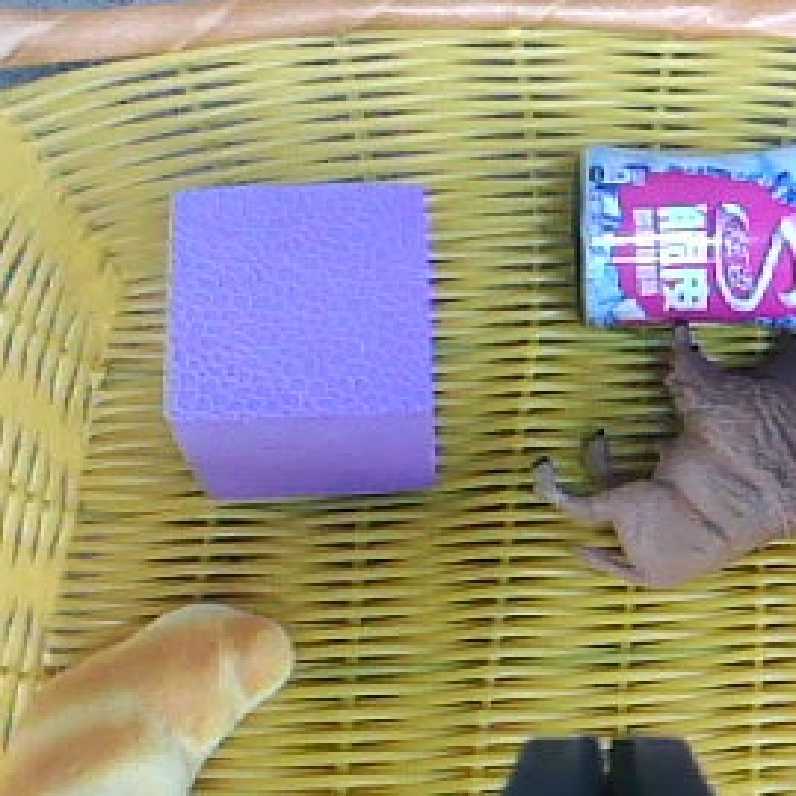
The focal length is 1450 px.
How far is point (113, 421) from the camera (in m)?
0.395
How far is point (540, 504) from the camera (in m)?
0.388
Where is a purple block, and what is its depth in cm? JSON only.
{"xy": [300, 324], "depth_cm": 34.1}
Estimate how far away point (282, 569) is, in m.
0.380
